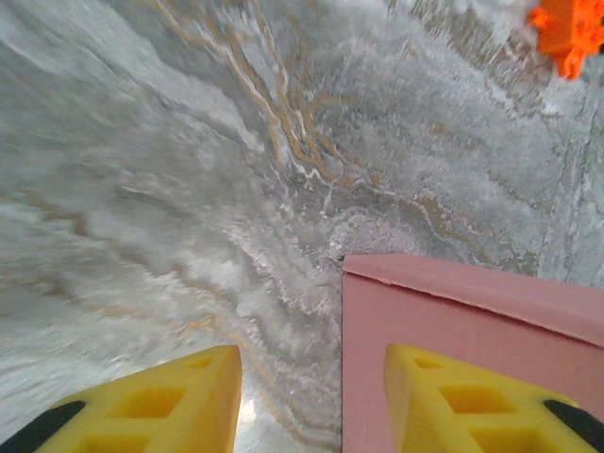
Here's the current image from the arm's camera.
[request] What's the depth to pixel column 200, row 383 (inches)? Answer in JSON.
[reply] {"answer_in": 2.8}
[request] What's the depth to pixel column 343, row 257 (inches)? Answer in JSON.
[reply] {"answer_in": 6.2}
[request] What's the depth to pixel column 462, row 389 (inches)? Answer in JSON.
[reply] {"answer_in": 2.7}
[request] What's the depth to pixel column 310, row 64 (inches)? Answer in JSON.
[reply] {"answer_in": 5.6}
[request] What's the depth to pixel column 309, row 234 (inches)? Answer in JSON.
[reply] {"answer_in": 5.9}
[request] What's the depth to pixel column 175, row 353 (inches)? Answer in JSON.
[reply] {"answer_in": 4.9}
